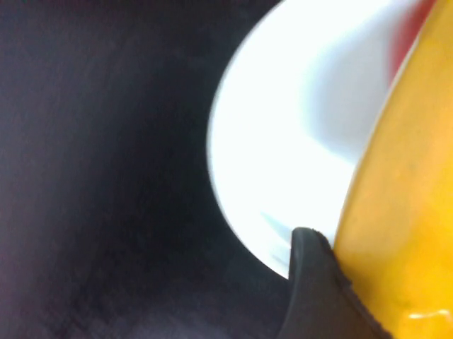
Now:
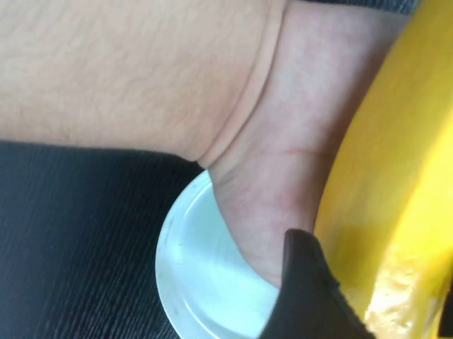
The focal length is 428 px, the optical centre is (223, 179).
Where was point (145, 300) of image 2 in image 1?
[184, 180]
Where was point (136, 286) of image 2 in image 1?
[176, 160]
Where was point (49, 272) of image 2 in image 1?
[69, 136]
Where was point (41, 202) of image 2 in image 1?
[71, 42]
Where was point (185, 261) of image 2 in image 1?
[243, 131]
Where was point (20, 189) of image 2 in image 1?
[48, 23]
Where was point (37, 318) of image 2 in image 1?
[44, 195]
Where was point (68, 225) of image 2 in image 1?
[101, 75]
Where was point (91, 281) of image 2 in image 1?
[120, 150]
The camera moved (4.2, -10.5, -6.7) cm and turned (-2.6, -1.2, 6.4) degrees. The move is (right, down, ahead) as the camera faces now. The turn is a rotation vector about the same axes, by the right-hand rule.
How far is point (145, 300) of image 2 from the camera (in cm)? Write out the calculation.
Match in image 1: (184, 180)
Lens distortion: small
With the camera's turn undone = (184, 180) rotated by (2.6, 1.2, -6.4) degrees = (192, 164)
Disparity in y = 164 - 300 = -136 px
Pixels from centre = 164 - 179 = -15 px
Depth = (focal length * move down - pixels from centre * move ahead) / disparity = (428 * (-10.5) - (-15) * (-6.7)) / (-136) = (-4494 - 100.5) / (-136) = -4594.5 / (-136) = 33.8 cm
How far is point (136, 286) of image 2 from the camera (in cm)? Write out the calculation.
Match in image 1: (176, 160)
Lens distortion: small
With the camera's turn undone = (176, 160) rotated by (2.6, 1.2, -6.4) degrees = (182, 145)
Disparity in y = 145 - 286 = -141 px
Pixels from centre = 145 - 179 = -34 px
Depth = (focal length * move down - pixels from centre * move ahead) / disparity = (428 * (-10.5) - (-34) * (-6.7)) / (-141) = (-4494 - 227.8) / (-141) = -4721.8 / (-141) = 33.5 cm
